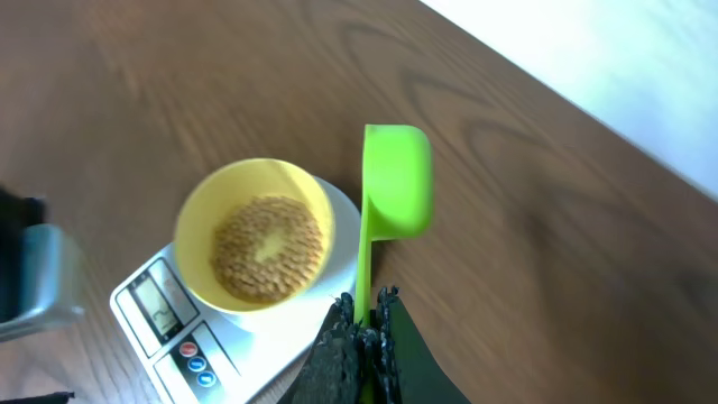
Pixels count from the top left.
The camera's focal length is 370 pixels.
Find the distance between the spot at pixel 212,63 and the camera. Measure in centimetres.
44.6 centimetres
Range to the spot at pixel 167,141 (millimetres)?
403 millimetres
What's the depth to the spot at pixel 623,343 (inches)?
11.9 inches
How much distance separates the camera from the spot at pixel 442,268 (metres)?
0.333 metres
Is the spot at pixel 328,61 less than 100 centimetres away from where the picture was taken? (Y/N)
Y
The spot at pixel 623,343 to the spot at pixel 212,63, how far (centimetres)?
51.4 centimetres
